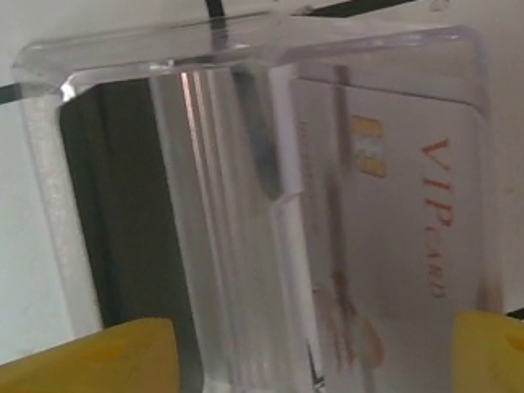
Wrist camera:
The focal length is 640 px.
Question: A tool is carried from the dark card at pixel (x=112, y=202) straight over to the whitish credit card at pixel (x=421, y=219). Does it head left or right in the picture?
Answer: right

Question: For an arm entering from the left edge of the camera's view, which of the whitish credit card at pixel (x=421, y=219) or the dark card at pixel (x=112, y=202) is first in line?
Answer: the dark card

